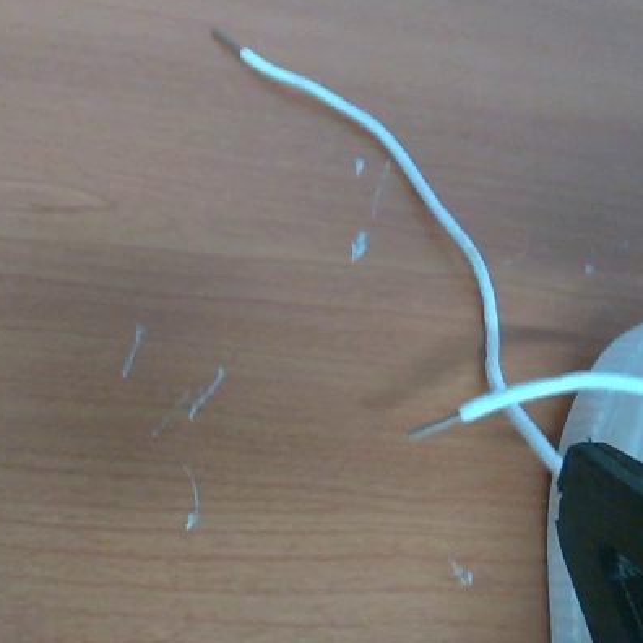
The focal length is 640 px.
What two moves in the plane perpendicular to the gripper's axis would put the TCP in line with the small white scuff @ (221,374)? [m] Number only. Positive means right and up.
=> (-0.015, -0.060)
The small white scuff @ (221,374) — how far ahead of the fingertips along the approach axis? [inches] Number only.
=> 4.5
